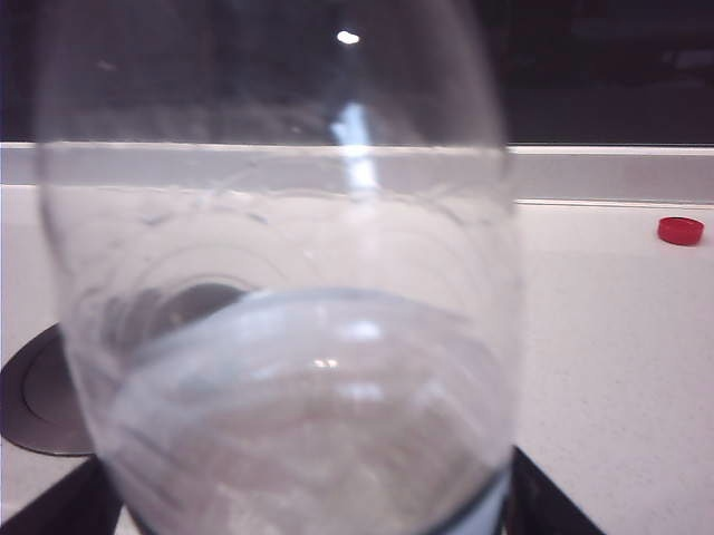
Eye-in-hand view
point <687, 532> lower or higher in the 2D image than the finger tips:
Lower
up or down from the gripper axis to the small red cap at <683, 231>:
Down
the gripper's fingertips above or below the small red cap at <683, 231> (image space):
Below
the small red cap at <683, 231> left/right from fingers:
Right 26.8 cm
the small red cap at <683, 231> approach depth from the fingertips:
31.9 cm
